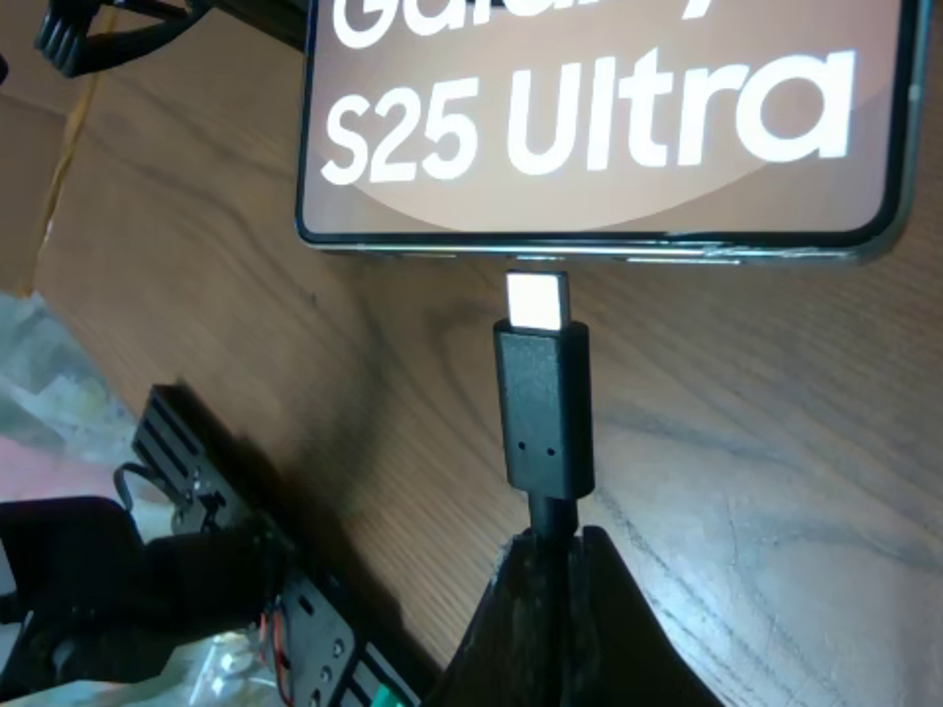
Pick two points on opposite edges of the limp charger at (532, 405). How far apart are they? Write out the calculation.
True span ≈ 1.3 cm
Endpoints: (502, 407), (590, 403)
Apparent span = √((590 - 502)² + (407 - 403)²) = 88 px
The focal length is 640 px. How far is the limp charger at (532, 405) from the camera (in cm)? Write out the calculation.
Depth = focal length · true span / apparent span = 640 · 1.3 / 88 = 9.5 cm
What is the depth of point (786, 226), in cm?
5.9
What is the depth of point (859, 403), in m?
0.253
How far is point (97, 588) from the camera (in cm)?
31.0
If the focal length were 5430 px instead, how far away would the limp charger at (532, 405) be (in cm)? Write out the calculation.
Depth = focal length · true span / apparent span = 5430 · 1.3 / 88 = 80.2 cm
